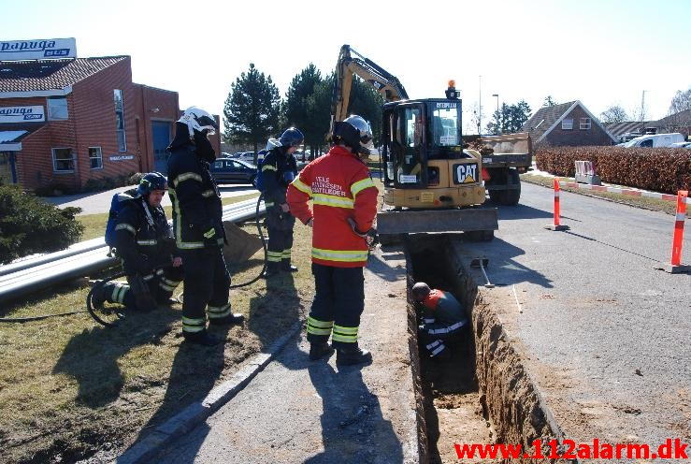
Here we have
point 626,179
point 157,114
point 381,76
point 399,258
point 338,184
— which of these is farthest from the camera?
point 157,114

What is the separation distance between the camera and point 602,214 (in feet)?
47.8

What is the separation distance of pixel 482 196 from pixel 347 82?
4.23 m

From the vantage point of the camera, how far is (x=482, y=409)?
18.9 feet

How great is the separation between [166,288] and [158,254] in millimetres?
398

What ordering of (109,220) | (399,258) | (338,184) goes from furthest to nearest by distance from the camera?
(399,258), (109,220), (338,184)

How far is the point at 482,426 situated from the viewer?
5355 millimetres

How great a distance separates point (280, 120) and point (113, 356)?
45883 millimetres

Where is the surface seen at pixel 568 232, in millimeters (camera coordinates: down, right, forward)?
(10, 4588, 11516)

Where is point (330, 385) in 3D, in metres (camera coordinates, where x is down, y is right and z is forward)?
(1.22, -0.12, 4.45)

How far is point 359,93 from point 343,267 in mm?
40004

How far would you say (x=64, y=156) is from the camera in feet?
92.2

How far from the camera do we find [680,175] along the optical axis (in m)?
18.5

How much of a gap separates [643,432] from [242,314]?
3.89 meters

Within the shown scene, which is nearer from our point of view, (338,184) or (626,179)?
(338,184)

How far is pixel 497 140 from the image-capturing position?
17.7m

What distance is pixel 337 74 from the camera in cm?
1262

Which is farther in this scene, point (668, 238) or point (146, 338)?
point (668, 238)

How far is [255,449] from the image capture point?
11.5ft

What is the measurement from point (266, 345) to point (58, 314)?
7.63 ft

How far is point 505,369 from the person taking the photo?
497cm

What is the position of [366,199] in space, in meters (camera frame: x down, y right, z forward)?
(-0.26, 0.17, 4.57)

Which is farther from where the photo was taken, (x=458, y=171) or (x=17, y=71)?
(x=17, y=71)
